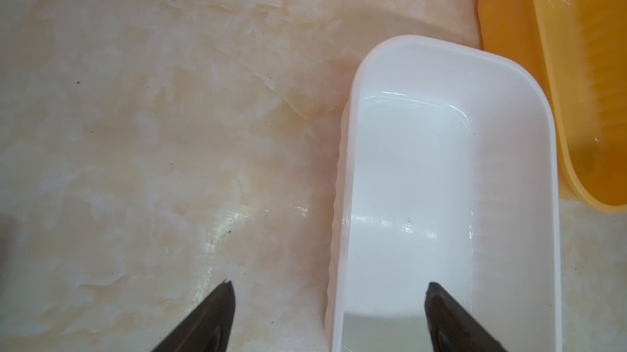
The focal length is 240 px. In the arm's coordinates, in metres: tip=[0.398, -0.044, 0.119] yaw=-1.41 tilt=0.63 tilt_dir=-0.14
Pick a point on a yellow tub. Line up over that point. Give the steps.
Yellow tub: pixel (574, 13)
Spot straight below the gripper: (299, 241)
Error right in the picture ≈ 0.335 m
Error up in the picture ≈ 0.238 m
Picture right, in the arm's axes = (cos(yaw), sin(yaw)) = (cos(-1.41), sin(-1.41)) = (0.160, -0.987)
Picture up, in the arm's axes = (-sin(yaw), cos(yaw)) = (0.987, 0.160)
Move = error right × picture right + error up × picture up = 0.335 × (0.160, -0.987) + 0.238 × (0.987, 0.160) = (0.289, -0.293) m
Target = tip + move = (0.398, -0.044) + (0.289, -0.293) = (0.687, -0.337) m
Distance to move = √(0.289² + (-0.293)²) = 0.412 m
Lined up before the move (within 0.02 m)? 0.412 ≥ 0.02, so no
